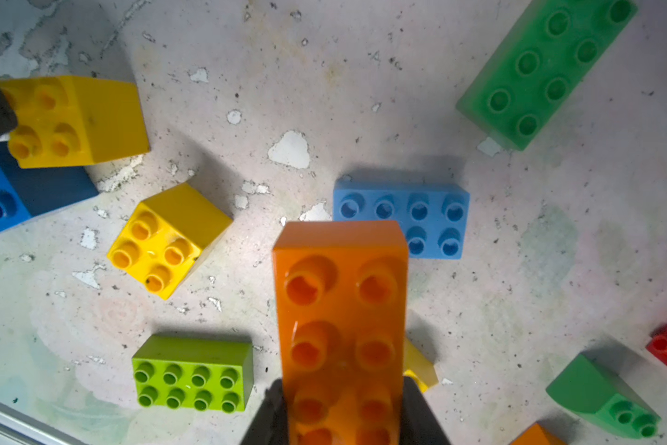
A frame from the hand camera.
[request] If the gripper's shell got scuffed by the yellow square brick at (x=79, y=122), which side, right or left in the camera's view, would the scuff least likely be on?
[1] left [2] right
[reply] [2]
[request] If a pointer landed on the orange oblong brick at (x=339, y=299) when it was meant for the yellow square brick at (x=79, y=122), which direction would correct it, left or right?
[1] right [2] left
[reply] [2]
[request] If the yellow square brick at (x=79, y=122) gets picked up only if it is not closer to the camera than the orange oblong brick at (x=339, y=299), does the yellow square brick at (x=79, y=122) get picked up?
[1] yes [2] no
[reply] [1]
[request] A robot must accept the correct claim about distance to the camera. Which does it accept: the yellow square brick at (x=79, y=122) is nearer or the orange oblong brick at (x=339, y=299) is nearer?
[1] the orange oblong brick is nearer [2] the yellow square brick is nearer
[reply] [1]
